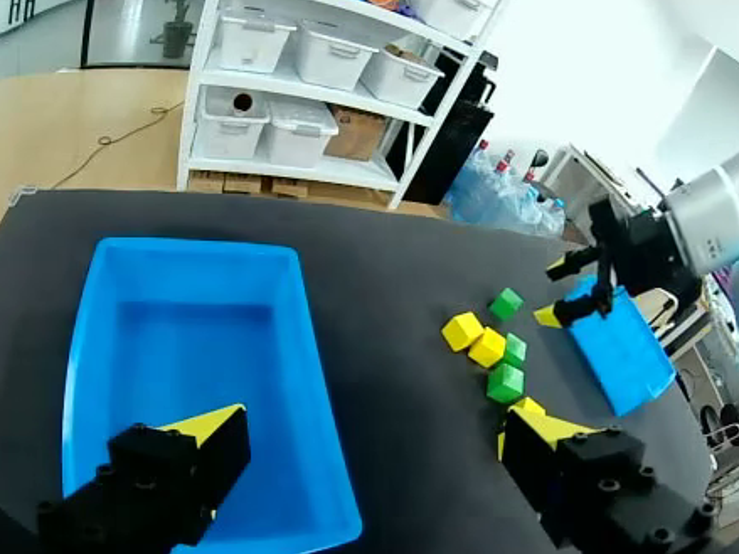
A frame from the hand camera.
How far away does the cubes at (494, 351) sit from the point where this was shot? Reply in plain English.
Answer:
Somewhere near 37.3 cm.
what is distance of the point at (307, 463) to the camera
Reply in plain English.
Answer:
Its depth is about 22.8 cm.
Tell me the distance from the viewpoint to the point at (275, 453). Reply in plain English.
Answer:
Its depth is about 23.9 cm.
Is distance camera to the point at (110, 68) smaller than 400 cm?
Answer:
yes
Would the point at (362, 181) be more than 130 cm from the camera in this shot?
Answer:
yes
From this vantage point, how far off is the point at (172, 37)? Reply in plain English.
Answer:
It's 191.5 cm away.
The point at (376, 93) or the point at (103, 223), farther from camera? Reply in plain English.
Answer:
My answer is the point at (376, 93).
